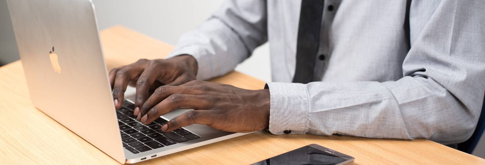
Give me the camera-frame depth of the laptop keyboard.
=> 36.8 inches
